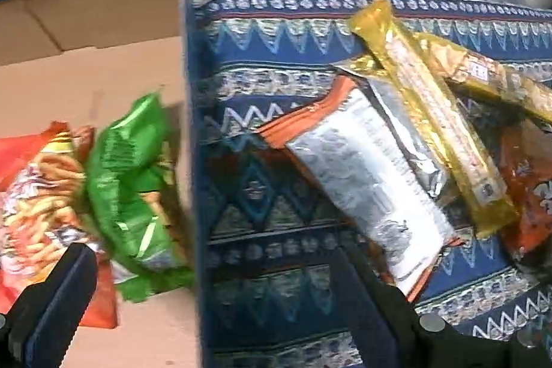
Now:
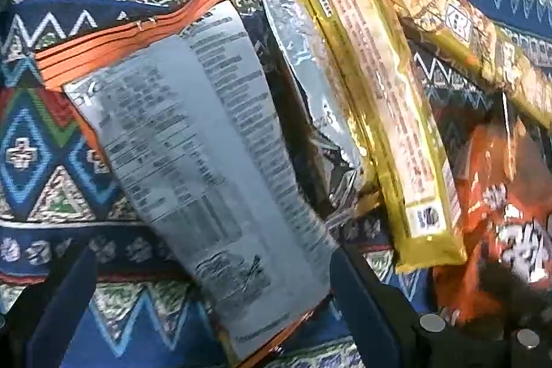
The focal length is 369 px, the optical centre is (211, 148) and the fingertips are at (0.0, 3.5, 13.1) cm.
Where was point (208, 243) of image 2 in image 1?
[380, 216]
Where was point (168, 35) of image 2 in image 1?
[332, 111]
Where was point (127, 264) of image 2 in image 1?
[325, 251]
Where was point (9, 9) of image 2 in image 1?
[218, 104]
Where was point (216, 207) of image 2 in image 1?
[380, 197]
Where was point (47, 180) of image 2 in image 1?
[273, 204]
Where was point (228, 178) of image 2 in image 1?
[383, 180]
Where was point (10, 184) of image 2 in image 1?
[250, 210]
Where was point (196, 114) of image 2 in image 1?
[361, 149]
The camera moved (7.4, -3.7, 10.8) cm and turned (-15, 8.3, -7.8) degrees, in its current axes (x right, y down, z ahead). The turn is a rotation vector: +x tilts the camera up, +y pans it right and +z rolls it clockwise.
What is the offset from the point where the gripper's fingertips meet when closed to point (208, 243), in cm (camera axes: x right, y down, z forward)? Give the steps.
Match in image 1: (380, 216)
Lens distortion: too large to triangulate
Estimated depth ~ 13.0 cm
Right of the camera = (x - centre x) * depth / focal length = (208 - 211) * 13.0 / 369 = -0.1 cm
Down from the camera = (y - centre y) * depth / focal length = (243 - 148) * 13.0 / 369 = 3.3 cm
From the fingertips = (right, down, depth) - fingertips = (-0.1, 3.3, 13.0) - (0.0, 3.5, 13.1) = (-0.1, -0.2, -0.1) cm
Would the fingertips close on that exact spot? yes
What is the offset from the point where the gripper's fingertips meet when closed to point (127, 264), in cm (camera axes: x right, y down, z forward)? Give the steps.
Match in image 1: (325, 251)
Lens distortion: too large to triangulate
Estimated depth ~ 15.4 cm
Right of the camera ~ -3.7 cm
Down from the camera ~ 5.1 cm
From the fingertips = (right, down, depth) - fingertips = (-3.7, 5.1, 15.4) - (0.0, 3.5, 13.1) = (-3.7, 1.6, 2.3) cm
Would the fingertips close on that exact spot? no
